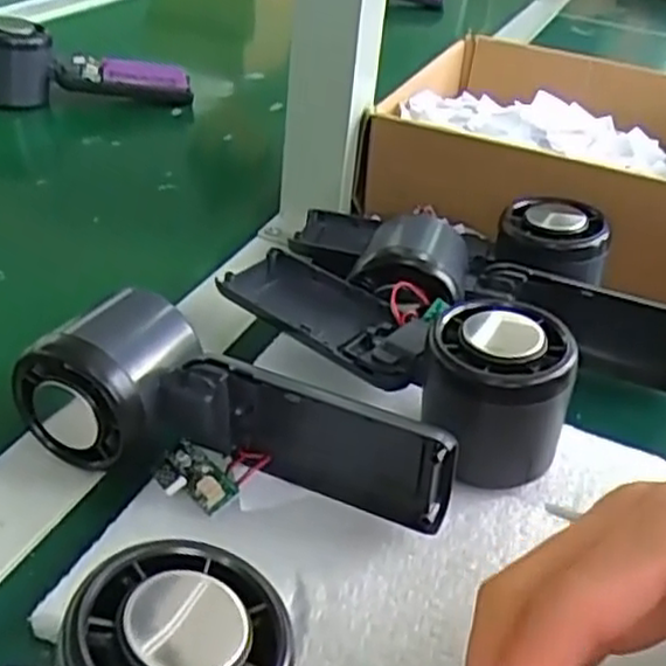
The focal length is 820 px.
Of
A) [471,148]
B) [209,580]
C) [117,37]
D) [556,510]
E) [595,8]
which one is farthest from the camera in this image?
[117,37]

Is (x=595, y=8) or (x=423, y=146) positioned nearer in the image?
(x=423, y=146)

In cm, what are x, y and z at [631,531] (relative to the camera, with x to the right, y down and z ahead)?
(7.2, 4.8, 20.1)

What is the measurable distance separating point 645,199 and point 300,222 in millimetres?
192

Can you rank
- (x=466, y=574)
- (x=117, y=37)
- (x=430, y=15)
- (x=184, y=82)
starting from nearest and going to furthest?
(x=466, y=574)
(x=184, y=82)
(x=430, y=15)
(x=117, y=37)

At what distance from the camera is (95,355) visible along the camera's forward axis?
0.959 feet

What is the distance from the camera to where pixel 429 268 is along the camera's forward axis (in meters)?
0.372

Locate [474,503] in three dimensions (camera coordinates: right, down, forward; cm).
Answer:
(5.3, 6.4, 31.0)

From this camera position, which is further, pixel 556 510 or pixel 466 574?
pixel 556 510

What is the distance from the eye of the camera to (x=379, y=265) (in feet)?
1.236

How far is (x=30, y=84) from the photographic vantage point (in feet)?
2.041

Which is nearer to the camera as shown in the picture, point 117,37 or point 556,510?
point 556,510

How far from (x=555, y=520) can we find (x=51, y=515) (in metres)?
0.189

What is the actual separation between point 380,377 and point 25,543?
0.484 ft

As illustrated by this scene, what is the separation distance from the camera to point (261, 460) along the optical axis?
0.311 m

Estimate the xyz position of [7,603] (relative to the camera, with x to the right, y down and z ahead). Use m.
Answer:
(-0.107, 0.089, 0.270)

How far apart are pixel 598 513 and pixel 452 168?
0.284 metres

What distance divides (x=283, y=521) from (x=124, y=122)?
0.457 metres

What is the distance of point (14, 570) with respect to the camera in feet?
0.926

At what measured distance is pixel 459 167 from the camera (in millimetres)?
462

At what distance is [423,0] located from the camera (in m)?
1.022

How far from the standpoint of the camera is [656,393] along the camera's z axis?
1.283 ft

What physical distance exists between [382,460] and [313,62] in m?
0.302
